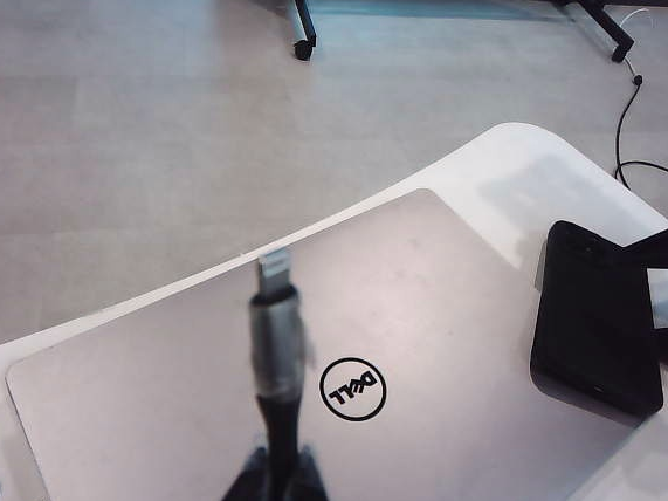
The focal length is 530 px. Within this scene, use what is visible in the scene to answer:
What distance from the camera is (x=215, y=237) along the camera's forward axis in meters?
1.270

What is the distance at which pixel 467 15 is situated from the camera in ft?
7.127

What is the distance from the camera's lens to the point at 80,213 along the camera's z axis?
1.258m

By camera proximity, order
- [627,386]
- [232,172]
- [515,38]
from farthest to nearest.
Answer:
[515,38] → [232,172] → [627,386]

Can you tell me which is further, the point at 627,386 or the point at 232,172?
the point at 232,172

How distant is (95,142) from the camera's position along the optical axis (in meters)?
1.419

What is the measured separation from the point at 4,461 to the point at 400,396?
0.220 metres

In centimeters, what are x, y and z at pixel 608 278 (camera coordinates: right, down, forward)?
(21.1, 2.1, 41.0)

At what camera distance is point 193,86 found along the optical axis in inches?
64.39

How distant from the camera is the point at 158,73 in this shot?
1.656 m

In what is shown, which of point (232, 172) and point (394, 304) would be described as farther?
point (232, 172)

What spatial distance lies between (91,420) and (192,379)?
5.5 cm

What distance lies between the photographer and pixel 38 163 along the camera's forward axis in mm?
1344

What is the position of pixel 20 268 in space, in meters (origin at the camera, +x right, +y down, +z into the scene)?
(-0.671, 0.039, 1.141)

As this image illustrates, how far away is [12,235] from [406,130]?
109.5 centimetres

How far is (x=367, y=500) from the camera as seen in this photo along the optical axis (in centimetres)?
27.7

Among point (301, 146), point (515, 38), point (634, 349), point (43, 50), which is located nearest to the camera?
point (634, 349)

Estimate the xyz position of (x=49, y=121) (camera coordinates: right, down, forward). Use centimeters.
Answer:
(-76.9, -35.0, 144.6)

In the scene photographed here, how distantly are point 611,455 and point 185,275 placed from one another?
1.008 metres

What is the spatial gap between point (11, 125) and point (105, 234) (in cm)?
47.9

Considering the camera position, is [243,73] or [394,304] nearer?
[394,304]

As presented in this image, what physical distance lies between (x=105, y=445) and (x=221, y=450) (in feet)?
0.194

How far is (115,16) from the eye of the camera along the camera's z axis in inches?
71.78
